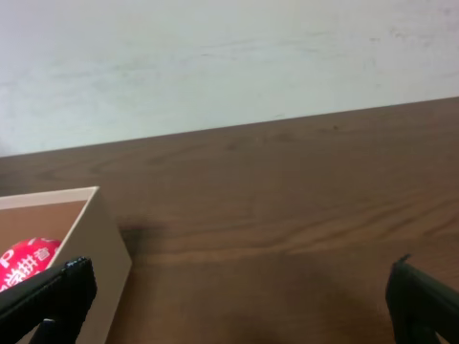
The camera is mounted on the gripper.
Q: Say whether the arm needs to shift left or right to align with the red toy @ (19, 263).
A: left
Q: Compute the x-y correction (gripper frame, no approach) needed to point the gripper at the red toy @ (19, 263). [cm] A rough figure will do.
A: left 17 centimeters, down 10 centimeters
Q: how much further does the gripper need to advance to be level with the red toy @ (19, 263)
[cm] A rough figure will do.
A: 12 centimeters
